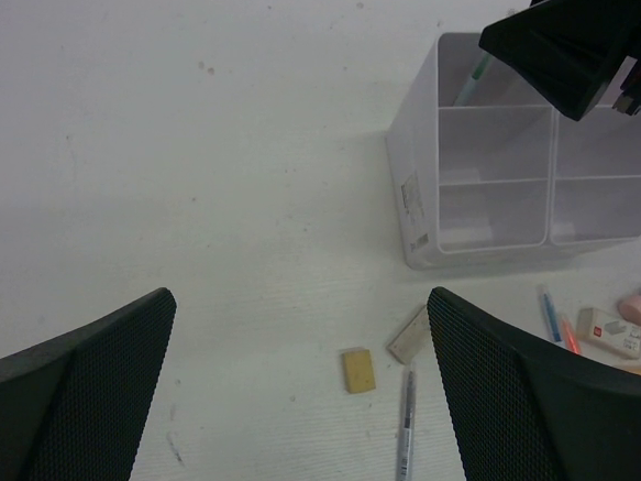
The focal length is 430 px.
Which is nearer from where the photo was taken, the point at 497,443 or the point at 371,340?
the point at 497,443

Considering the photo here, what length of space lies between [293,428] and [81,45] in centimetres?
39.5

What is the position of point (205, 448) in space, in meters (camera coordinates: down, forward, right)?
(0.161, 0.326, -0.089)

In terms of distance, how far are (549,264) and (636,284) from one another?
0.095 m

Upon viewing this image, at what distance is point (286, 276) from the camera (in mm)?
372

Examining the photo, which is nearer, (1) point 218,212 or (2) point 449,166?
(1) point 218,212

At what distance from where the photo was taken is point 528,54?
0.787ft

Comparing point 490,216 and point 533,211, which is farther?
point 490,216

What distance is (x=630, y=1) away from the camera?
192 millimetres

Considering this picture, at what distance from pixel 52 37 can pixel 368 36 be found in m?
0.308

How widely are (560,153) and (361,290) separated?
230mm

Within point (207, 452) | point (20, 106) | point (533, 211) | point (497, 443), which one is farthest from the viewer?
point (20, 106)

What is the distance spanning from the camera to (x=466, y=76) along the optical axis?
0.344 metres

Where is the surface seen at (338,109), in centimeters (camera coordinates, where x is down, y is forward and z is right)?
(-12.9, 42.3, 1.7)

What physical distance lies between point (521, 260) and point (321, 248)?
0.188m

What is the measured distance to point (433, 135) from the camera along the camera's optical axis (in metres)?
0.311

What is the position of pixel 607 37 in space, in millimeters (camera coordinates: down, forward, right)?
(-98, 207, 139)

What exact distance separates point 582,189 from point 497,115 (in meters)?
0.107

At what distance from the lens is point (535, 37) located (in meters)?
0.233

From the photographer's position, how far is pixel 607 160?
382 millimetres

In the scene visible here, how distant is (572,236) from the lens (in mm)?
423

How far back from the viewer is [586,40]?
8.47 inches

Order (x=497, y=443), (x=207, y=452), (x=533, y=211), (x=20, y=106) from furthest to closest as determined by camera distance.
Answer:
(x=20, y=106) → (x=533, y=211) → (x=207, y=452) → (x=497, y=443)
